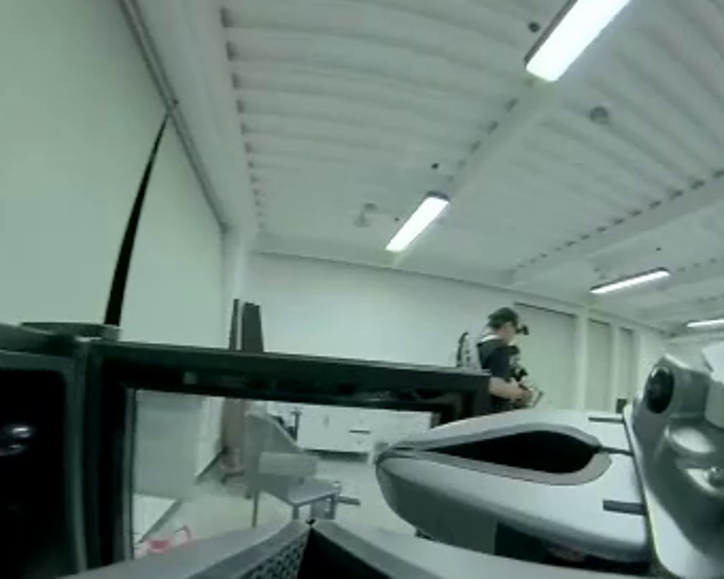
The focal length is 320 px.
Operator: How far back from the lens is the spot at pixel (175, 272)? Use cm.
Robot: Its depth is about 213.0cm.
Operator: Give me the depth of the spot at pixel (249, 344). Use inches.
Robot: I'd estimate 129.2in.
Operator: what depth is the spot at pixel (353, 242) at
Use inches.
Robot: Its depth is about 182.3in.
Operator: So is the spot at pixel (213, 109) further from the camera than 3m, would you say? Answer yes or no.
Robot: No
